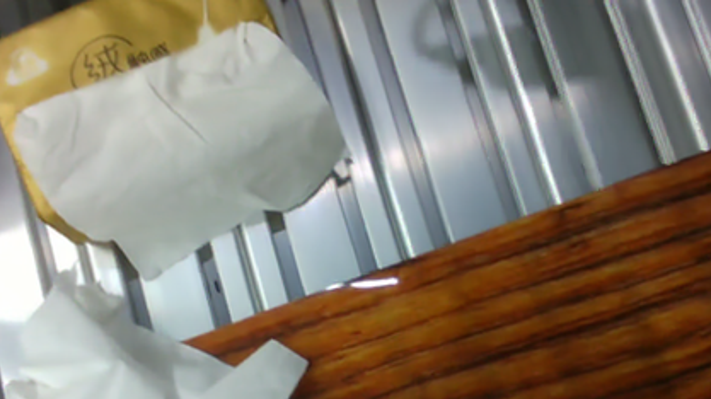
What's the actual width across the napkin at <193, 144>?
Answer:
approximately 8.7 cm
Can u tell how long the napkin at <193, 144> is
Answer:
approximately 12.8 cm
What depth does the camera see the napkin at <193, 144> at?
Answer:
approximately 34.3 cm
